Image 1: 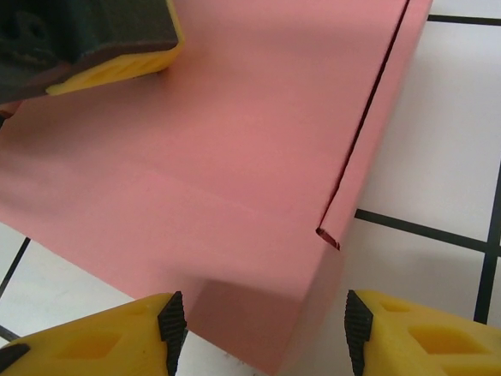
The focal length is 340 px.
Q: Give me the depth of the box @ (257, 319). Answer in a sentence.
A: In camera coordinates, the box @ (257, 319) has a depth of 0.094 metres.
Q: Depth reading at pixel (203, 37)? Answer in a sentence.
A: From where the picture was taken, pixel (203, 37) is about 0.124 metres away.
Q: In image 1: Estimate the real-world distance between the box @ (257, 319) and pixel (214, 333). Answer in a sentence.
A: Measured point to point, the box @ (257, 319) and pixel (214, 333) are 0.014 metres apart.
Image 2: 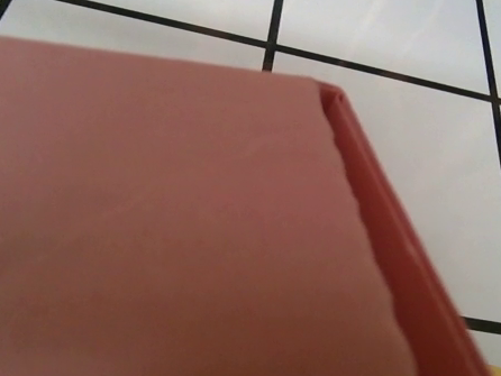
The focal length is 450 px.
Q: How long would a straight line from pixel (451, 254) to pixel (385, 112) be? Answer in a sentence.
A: The 3D distance between pixel (451, 254) and pixel (385, 112) comes to 0.060 metres.
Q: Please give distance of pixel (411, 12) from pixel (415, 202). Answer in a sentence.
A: Taking depth into account, pixel (411, 12) and pixel (415, 202) are 0.103 metres apart.
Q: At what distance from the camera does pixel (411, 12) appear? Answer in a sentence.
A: The camera is separated from pixel (411, 12) by 0.205 metres.
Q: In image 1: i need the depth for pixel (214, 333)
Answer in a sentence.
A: Relative to the camera, pixel (214, 333) sits at a depth of 0.098 metres.
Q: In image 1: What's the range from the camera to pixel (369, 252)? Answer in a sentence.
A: The estimated depth of pixel (369, 252) from the camera is 0.128 metres.
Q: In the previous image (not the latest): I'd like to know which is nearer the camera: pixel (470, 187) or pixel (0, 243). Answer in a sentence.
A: Between pixel (470, 187) and pixel (0, 243), the one closer to the camera is pixel (470, 187).
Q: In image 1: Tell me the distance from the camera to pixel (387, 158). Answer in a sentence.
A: The distance from the camera to pixel (387, 158) comes out to 0.138 metres.
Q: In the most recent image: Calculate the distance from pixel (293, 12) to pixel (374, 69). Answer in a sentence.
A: A straight line from pixel (293, 12) to pixel (374, 69) would be 0.044 metres long.
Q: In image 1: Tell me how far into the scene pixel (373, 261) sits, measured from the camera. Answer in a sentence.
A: The camera sees pixel (373, 261) at a depth of 0.126 metres.
